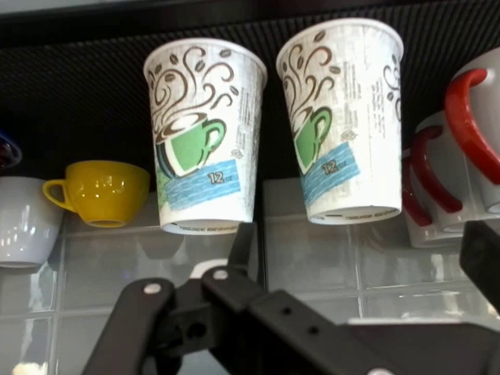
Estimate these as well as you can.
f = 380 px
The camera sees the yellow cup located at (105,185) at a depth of 42.8 centimetres.
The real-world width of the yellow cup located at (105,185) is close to 7.7 centimetres.
